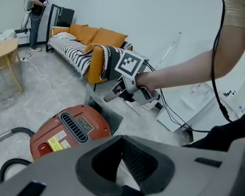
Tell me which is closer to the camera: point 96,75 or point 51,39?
point 96,75

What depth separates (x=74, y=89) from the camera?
91.3 cm

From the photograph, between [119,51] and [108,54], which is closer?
[108,54]

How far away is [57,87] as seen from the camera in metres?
0.82

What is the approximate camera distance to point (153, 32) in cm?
90.6

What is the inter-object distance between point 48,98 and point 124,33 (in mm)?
1394

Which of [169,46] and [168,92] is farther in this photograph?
[168,92]

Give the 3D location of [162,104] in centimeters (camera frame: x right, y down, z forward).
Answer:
(63.7, 10.1, 124.4)

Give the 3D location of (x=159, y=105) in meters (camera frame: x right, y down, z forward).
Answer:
(0.605, 0.121, 1.277)

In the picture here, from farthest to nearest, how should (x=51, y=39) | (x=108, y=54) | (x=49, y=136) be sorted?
(x=51, y=39), (x=108, y=54), (x=49, y=136)

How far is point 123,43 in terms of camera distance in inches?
42.54

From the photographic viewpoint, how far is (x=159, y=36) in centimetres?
89.8

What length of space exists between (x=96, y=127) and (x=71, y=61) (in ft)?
3.24

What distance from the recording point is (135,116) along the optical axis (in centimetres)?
98.4

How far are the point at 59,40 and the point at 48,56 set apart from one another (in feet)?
1.53

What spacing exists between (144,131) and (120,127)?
29.1cm

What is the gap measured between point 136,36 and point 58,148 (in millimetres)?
1430

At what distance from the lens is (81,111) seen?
275 mm

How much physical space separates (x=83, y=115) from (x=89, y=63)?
667mm

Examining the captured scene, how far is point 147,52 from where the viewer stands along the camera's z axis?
1069 mm

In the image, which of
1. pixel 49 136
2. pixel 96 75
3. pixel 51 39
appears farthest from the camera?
pixel 51 39

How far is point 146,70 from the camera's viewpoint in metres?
1.19

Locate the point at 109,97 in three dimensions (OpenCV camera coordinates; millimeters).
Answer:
(-46, -3, 296)
